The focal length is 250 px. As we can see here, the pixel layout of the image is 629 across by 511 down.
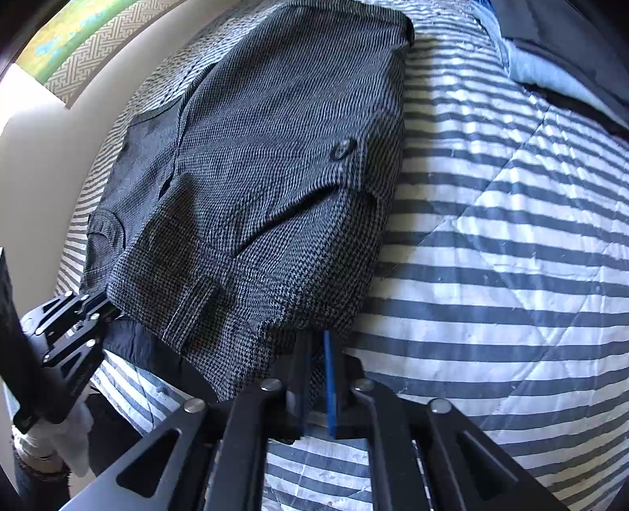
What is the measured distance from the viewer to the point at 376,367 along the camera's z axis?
0.131m

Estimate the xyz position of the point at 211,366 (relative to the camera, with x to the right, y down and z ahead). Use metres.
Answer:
(-0.059, 0.062, 0.120)

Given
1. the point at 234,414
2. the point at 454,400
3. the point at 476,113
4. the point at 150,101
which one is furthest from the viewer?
the point at 150,101

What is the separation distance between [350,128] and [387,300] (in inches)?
4.42

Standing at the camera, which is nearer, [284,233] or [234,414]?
[234,414]

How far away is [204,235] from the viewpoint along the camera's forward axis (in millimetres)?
153

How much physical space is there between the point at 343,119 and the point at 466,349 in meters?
0.170

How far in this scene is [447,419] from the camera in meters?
0.057

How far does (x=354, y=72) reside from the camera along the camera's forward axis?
174mm

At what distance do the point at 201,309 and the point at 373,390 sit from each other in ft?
0.352

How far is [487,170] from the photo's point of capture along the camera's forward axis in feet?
0.455

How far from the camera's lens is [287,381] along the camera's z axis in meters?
0.080

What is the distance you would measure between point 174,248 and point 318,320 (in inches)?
4.20

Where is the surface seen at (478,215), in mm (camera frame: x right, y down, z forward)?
(107, -28, 134)

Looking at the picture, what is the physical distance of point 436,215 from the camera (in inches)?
5.70

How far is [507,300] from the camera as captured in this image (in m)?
0.114

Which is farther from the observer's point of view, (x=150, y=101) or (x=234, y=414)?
(x=150, y=101)

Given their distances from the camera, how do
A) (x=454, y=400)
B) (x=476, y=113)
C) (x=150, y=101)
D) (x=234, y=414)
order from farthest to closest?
(x=150, y=101), (x=476, y=113), (x=454, y=400), (x=234, y=414)

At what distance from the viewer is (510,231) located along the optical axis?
12.3 centimetres

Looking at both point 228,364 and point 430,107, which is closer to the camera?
point 228,364

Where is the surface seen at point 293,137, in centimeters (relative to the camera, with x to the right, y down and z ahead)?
(-1.6, -8.8, 16.9)

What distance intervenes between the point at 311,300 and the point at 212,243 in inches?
3.11

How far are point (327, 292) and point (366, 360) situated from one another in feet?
0.173
